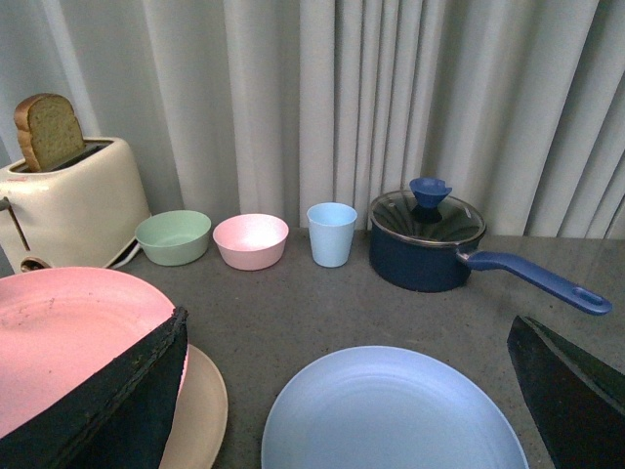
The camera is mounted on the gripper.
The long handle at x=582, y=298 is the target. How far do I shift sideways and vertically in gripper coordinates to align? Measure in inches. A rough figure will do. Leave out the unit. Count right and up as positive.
[11, -7]
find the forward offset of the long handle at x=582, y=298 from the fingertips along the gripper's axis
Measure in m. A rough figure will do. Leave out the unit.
0.24
